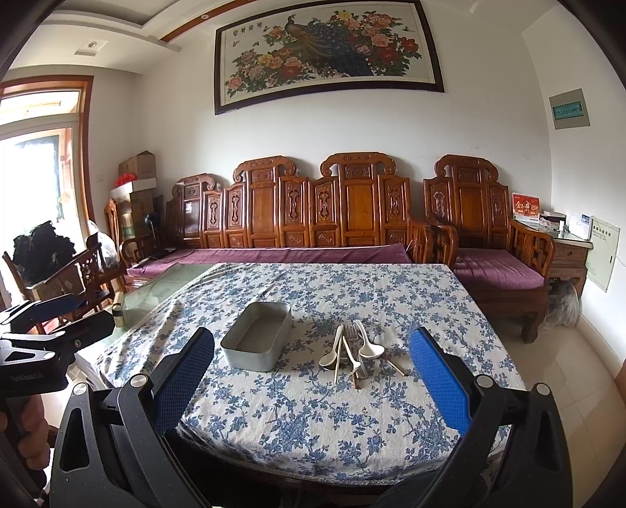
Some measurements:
the spot at [151, 227] depth estimate: 173 centimeters
lens-to-spot at [123, 261] distance: 157 centimeters
the spot at [394, 378] z distance from camera: 42 centimeters
the spot at [340, 141] camera distance: 154 centimeters
